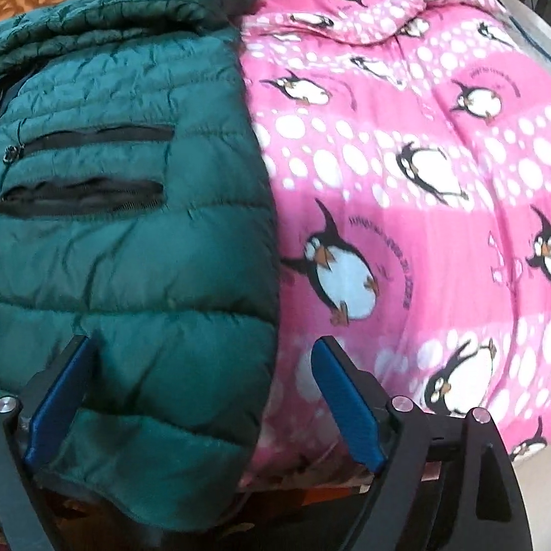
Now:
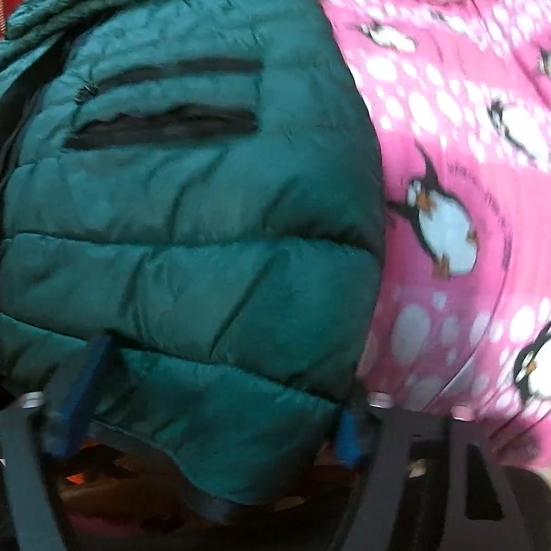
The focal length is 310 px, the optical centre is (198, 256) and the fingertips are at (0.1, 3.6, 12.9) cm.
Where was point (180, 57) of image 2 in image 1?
[100, 123]
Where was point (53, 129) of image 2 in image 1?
out of view
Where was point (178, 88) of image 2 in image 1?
[95, 157]
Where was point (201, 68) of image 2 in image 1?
[118, 136]
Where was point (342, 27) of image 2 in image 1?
[258, 85]
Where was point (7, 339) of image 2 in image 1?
out of view
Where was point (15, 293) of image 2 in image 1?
out of view
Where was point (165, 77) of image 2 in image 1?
[85, 143]
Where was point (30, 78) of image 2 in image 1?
out of view
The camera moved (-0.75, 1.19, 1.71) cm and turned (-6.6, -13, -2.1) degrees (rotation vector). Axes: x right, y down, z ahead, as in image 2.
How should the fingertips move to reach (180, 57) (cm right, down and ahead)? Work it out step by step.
Match in image 1: (100, 123)
Lens distortion: too large to triangulate
Estimated depth ~ 15.1 cm
Right of the camera ~ -1.0 cm
Down from the camera ~ -11.4 cm
Offset = (right, down, depth) - fingertips = (-1.0, -11.4, 15.1) - (0.1, 3.6, 12.9) = (-1.1, -15.0, 2.2) cm
Between the fingers? no
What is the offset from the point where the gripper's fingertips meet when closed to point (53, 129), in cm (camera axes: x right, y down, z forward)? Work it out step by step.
Match in image 1: out of view, so can't triangulate
Estimated depth ~ 16.9 cm
Right of the camera ~ -9.2 cm
Down from the camera ~ -8.1 cm
Offset = (right, down, depth) - fingertips = (-9.2, -8.1, 16.9) - (0.1, 3.6, 12.9) = (-9.3, -11.7, 4.0) cm
Between the fingers? no
